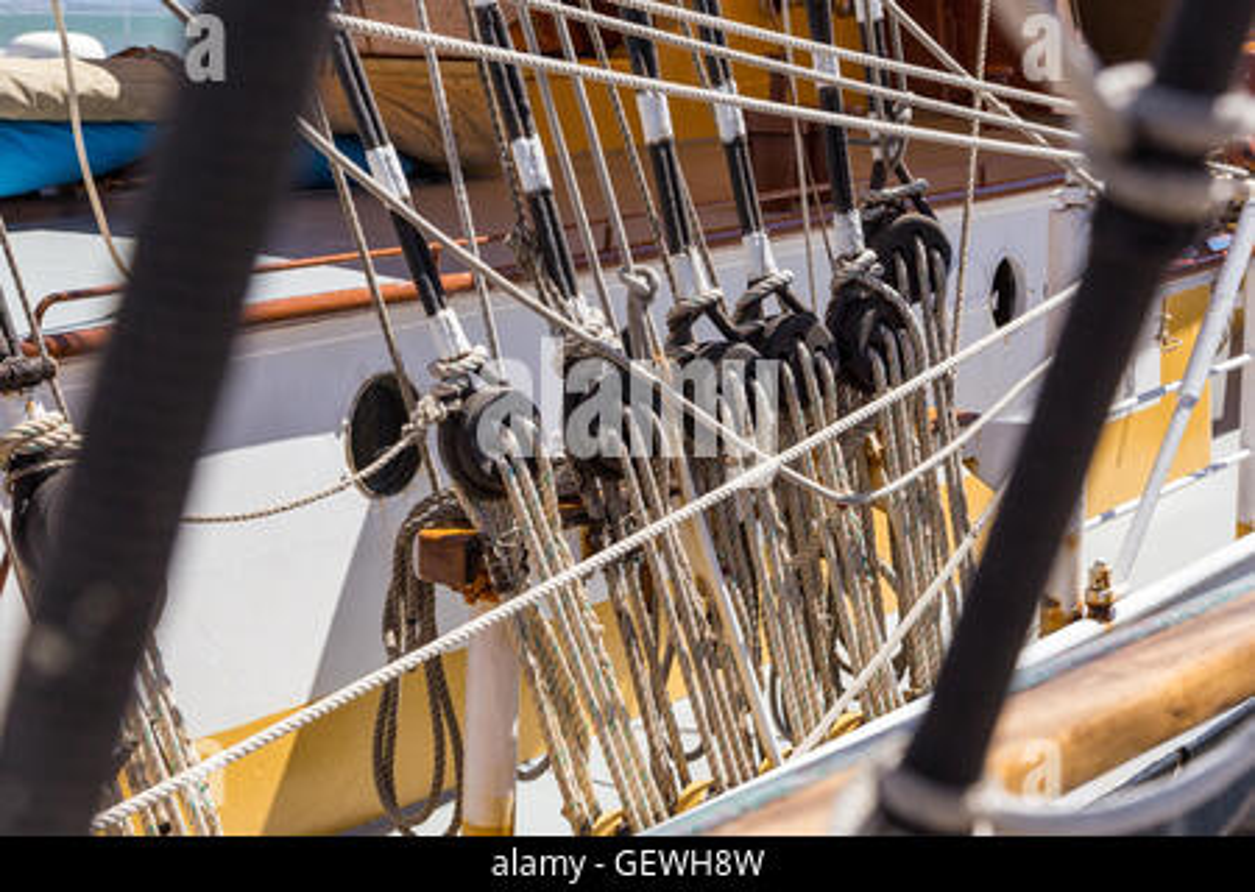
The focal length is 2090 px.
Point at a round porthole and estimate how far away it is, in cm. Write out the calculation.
Position in the image: (380, 436)
Endpoints: (377, 374), (383, 494)
Apparent size = sqrt((383 - 377)^2 + (494 - 374)^2) = 120 px
Real size ≈ 25.1 cm
Depth = focal length * real size / apparent size = 2090 * 25.1 / 120 = 437.2 cm
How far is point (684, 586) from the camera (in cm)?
386.9
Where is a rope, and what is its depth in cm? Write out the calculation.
Position in the image: (564, 572)
Endpoints: (96, 823), (1075, 288)
Apparent size = sqrt((1075 - 96)^2 + (823 - 288)^2) = 1116 px
Real size ≈ 173.4 cm
Depth = focal length * real size / apparent size = 2090 * 173.4 / 1116 = 324.7 cm
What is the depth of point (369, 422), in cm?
435.5
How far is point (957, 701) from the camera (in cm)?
205.5
